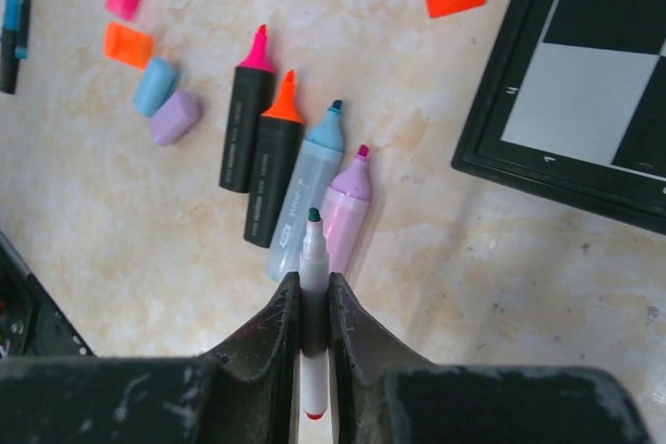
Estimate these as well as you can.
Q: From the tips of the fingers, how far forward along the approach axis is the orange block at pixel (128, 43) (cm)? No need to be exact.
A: 22
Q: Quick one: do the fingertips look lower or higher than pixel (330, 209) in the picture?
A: lower
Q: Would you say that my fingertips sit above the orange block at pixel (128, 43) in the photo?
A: no
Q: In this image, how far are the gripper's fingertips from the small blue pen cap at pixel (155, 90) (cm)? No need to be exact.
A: 22
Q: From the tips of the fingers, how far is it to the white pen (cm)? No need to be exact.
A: 3
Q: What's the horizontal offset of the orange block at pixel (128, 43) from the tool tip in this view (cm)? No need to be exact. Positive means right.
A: -15
